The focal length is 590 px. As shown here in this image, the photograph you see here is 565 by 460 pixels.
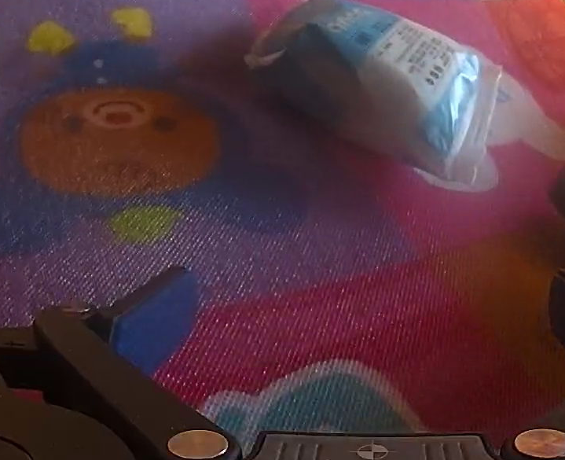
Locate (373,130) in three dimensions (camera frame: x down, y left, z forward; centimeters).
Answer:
(-4.2, -3.9, 24.6)

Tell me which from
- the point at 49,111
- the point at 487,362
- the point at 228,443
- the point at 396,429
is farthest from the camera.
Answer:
the point at 49,111

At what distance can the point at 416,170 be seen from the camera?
0.26 metres

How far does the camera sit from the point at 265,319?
0.18 metres

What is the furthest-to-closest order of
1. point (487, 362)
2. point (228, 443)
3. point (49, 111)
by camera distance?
point (49, 111)
point (487, 362)
point (228, 443)

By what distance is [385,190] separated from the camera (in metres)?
0.24

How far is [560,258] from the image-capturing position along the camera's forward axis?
9.04 inches

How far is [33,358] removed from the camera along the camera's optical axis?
0.09m

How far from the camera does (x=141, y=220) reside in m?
0.20

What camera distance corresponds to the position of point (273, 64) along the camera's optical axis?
260 mm

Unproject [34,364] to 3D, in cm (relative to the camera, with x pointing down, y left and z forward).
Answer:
(2.4, 4.3, 9.3)

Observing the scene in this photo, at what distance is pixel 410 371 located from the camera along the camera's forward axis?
0.18 m

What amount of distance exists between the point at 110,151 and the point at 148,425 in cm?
16.7

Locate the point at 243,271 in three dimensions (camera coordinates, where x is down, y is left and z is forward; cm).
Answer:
(1.4, 1.3, 19.3)

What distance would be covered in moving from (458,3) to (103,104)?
10.83 inches

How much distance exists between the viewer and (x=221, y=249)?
7.82 inches

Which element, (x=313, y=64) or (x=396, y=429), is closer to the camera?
(x=396, y=429)

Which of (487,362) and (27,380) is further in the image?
(487,362)

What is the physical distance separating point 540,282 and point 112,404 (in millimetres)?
187

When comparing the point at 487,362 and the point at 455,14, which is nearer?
the point at 487,362

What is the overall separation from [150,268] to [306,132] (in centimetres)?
10.9

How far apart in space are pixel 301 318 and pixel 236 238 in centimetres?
3.8

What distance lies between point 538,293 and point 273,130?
13.2 cm
